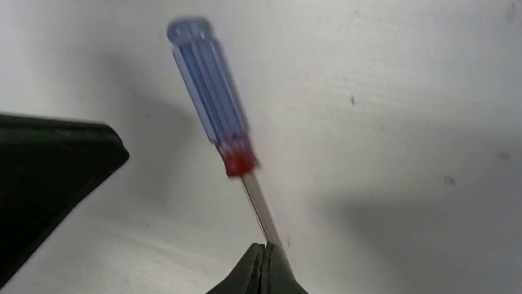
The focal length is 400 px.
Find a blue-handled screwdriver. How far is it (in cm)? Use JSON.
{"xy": [212, 90], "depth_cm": 18.5}
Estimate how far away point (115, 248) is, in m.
0.29
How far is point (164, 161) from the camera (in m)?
0.23
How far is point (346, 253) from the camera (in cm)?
20.7
